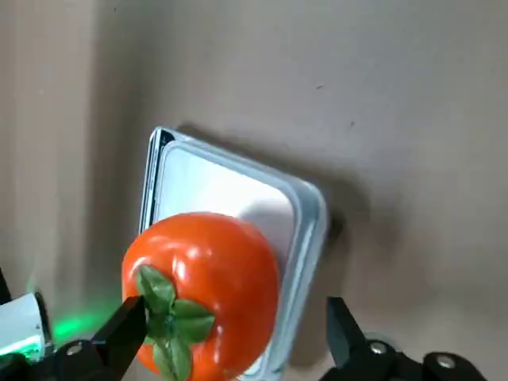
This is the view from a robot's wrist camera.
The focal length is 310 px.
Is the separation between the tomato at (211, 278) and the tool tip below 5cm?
Yes

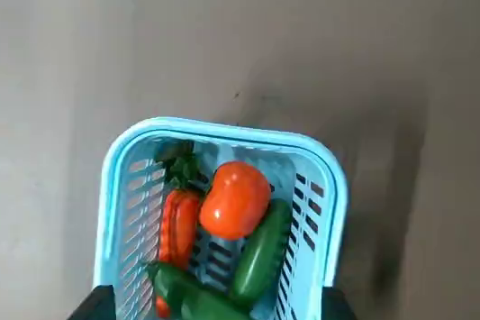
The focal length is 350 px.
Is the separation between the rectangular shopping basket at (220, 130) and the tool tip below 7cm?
No

